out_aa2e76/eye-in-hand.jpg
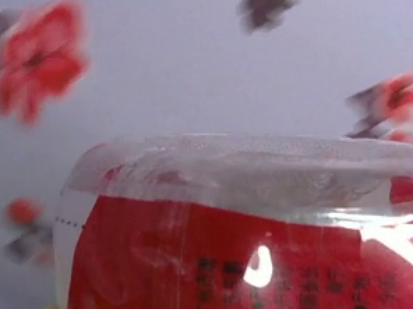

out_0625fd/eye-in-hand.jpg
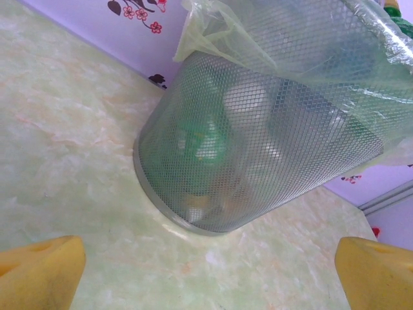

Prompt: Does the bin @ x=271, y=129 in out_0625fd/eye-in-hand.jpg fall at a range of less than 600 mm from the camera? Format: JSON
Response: {"result": true}

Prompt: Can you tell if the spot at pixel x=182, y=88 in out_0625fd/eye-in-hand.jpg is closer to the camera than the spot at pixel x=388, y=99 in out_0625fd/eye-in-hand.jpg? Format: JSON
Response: {"result": false}

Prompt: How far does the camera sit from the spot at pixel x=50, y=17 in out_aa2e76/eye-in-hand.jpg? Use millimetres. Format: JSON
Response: {"result_mm": 437}

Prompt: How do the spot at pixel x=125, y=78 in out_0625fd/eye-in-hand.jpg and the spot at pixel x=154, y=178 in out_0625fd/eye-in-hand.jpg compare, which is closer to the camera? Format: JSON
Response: {"result": "spot at pixel x=154, y=178 in out_0625fd/eye-in-hand.jpg"}

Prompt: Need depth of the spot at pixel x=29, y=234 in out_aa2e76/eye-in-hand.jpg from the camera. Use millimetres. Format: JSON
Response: {"result_mm": 523}

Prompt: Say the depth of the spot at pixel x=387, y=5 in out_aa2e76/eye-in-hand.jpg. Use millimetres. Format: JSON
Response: {"result_mm": 399}

